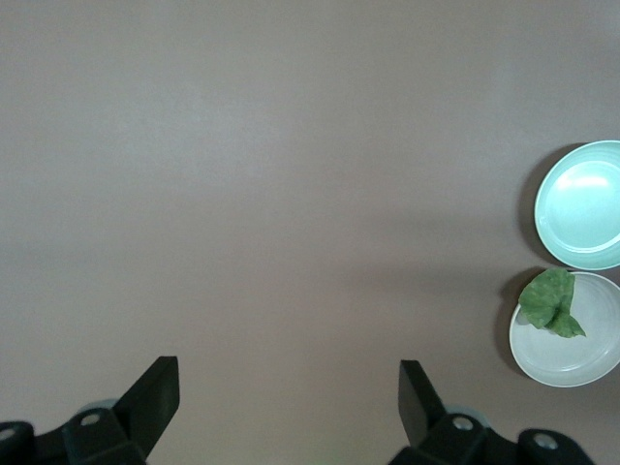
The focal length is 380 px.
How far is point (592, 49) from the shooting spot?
55.7cm

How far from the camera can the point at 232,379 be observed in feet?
2.140

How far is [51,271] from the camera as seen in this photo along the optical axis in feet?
2.054

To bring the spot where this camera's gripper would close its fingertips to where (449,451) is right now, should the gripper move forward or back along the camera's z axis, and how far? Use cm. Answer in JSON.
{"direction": "back", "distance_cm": 7.1}

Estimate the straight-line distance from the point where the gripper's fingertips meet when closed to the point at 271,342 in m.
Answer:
0.493

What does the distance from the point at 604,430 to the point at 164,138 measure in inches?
35.35

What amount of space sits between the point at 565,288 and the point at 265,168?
1.638 ft

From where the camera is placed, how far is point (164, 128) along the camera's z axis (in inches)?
23.04

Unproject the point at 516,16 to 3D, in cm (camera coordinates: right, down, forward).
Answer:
(30.2, -32.5, 55.1)

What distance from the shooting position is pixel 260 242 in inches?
24.10

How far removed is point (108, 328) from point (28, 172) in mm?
286

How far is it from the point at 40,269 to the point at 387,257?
0.580m

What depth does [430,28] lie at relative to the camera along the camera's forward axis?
0.555 meters

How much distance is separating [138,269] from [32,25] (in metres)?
0.401

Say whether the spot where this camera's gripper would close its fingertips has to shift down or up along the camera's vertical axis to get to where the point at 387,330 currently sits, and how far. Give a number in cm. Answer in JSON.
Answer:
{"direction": "down", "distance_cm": 9.7}

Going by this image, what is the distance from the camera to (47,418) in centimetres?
67.1

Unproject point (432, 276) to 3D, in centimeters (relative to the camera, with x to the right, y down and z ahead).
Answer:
(19.7, 6.6, 61.7)

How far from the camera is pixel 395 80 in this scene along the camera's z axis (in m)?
0.568

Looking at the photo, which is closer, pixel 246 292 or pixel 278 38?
pixel 278 38

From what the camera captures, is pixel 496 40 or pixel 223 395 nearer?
pixel 496 40

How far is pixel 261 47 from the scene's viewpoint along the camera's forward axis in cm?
56.4

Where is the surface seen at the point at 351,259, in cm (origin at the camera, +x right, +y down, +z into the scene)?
(6.2, 3.7, 61.4)

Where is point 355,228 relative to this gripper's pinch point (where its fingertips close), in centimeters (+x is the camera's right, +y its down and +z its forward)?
(7.8, -7.6, 44.1)

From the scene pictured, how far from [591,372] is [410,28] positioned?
2.065 ft
